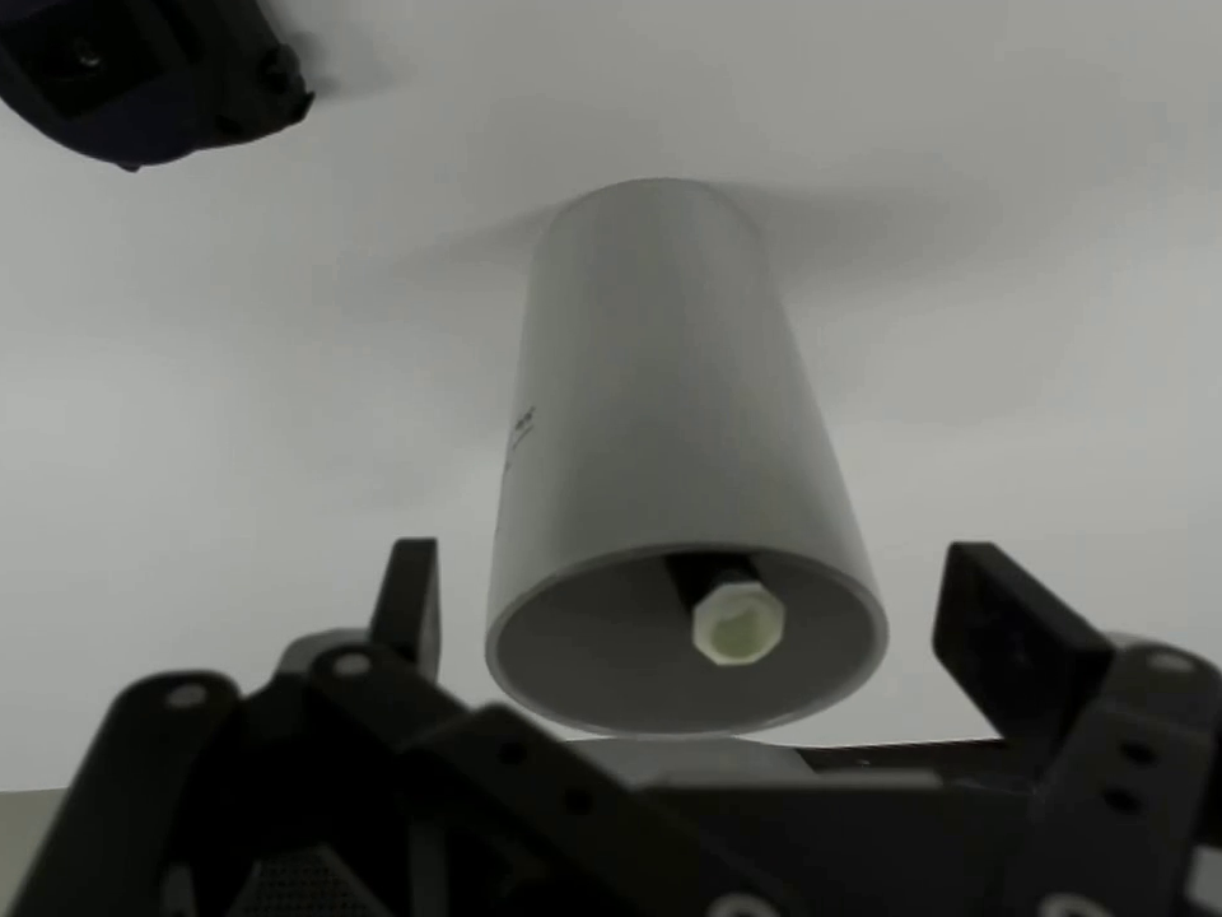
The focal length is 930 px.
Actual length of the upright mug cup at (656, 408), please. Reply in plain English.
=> 14.5 centimeters or so.
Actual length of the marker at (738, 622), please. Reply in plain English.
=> 2.1 centimeters or so.
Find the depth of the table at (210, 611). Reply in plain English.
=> About 44.4 centimeters from the camera.
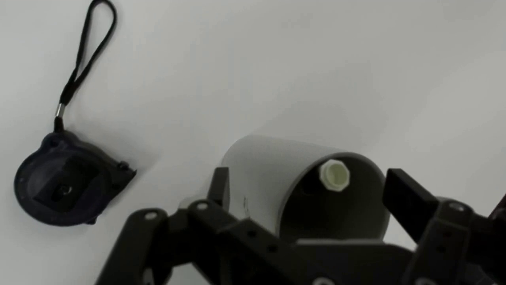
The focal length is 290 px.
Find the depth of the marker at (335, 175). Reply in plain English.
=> About 15.2 centimeters from the camera.
